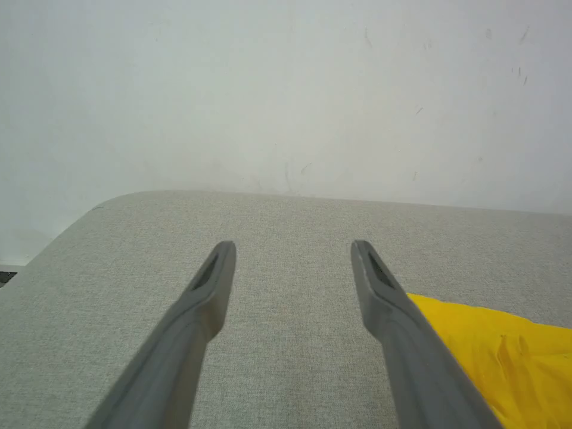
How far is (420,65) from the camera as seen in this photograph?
1.595 feet

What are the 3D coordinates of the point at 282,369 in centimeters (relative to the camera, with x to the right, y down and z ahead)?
(-0.2, 11.1, 21.1)

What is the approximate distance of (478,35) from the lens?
1.479ft

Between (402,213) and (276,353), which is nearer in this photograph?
(276,353)

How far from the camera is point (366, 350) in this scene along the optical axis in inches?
8.69

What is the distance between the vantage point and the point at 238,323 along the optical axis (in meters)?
0.244

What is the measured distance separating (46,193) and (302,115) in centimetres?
61.3

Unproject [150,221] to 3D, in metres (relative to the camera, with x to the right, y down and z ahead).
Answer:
(-0.176, 0.009, 0.393)

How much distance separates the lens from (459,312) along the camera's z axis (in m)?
0.245

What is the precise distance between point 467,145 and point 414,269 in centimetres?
40.7

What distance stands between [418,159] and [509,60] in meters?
0.227

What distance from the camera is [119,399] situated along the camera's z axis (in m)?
0.056

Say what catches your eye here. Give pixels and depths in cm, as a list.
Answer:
- garment (550, 370): 19.4 cm

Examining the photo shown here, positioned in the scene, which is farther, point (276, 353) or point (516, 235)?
point (516, 235)

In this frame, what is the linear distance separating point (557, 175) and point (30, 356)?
35.11 inches

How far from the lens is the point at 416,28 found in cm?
45.2

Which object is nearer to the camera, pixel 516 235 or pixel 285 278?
pixel 285 278

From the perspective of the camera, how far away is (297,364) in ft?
0.702
